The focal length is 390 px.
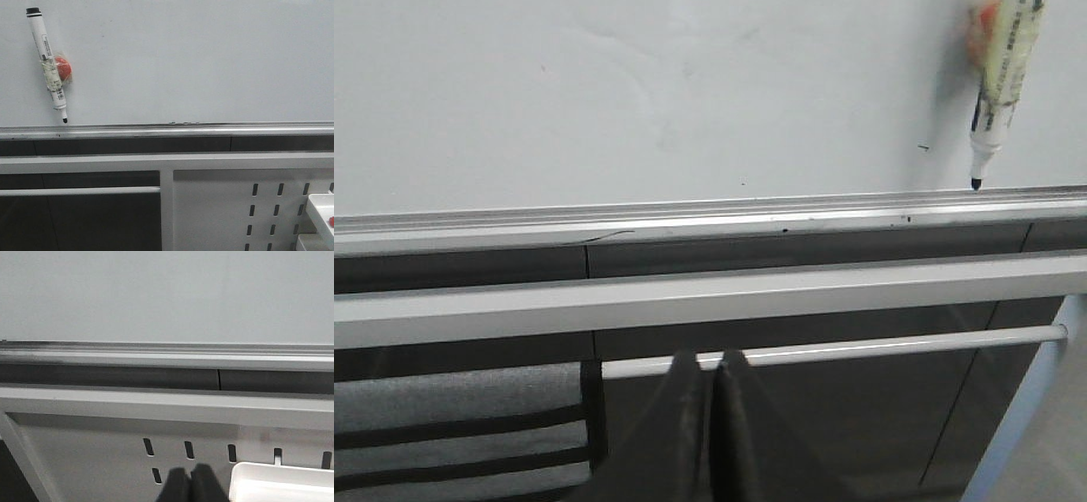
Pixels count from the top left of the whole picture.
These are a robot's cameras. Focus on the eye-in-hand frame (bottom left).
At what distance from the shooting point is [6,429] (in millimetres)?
388

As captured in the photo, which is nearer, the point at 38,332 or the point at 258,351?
the point at 258,351

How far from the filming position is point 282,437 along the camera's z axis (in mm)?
316

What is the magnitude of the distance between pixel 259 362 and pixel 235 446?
0.099 meters

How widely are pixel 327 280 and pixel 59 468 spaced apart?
32.4cm

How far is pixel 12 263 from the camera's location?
27.5 centimetres

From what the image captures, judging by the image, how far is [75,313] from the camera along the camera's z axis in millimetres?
289

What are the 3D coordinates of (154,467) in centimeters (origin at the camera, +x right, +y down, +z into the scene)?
(-1.2, 9.0, 38.0)

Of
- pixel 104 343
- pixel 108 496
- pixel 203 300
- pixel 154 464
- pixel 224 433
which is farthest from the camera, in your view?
pixel 108 496

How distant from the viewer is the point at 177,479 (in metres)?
0.101

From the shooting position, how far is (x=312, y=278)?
22.8 cm

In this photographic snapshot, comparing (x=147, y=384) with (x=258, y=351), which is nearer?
(x=258, y=351)

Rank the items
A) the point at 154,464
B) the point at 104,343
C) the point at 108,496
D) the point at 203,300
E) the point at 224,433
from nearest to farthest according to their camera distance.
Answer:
the point at 203,300
the point at 104,343
the point at 224,433
the point at 154,464
the point at 108,496

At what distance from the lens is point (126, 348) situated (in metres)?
0.296

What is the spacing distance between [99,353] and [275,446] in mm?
164

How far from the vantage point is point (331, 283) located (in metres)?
0.227

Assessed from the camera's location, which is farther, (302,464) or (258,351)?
(302,464)

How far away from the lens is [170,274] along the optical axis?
9.85 inches

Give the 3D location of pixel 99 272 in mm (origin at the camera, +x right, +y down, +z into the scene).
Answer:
(-44, -68, 262)

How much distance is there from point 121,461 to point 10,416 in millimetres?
113

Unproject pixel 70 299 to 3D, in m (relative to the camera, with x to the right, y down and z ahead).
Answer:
(-0.067, -0.054, 0.281)

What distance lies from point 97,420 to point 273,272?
20.6 cm

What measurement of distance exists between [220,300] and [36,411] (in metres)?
0.202
